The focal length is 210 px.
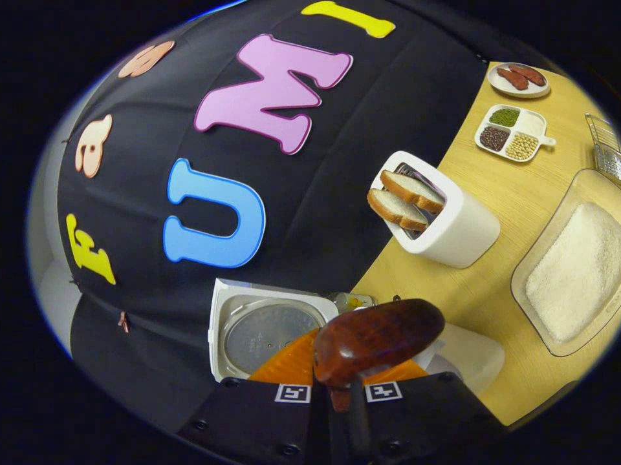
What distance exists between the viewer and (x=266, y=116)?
1.336 feet

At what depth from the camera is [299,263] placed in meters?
0.59

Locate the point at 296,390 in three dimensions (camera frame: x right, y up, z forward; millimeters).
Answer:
(-9, -72, 60)

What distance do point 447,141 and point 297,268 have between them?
638mm

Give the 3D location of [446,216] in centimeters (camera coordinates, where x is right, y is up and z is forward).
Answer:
(16.5, 2.3, 21.3)

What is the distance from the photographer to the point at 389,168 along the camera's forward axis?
352mm

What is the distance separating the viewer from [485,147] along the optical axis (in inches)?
10.85

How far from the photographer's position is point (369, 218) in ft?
1.87

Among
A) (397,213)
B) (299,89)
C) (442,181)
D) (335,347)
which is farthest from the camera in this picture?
(299,89)

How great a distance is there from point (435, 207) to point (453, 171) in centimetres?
24.9

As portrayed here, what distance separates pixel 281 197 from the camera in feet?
1.67

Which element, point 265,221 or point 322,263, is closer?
point 265,221

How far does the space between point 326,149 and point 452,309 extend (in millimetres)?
491

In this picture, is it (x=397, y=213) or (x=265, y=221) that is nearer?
(x=397, y=213)

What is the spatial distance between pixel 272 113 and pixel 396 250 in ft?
1.66

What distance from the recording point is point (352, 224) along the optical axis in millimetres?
570

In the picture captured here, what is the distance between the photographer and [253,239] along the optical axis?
0.54 meters

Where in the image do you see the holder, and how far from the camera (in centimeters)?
(449, 223), 21.0 centimeters
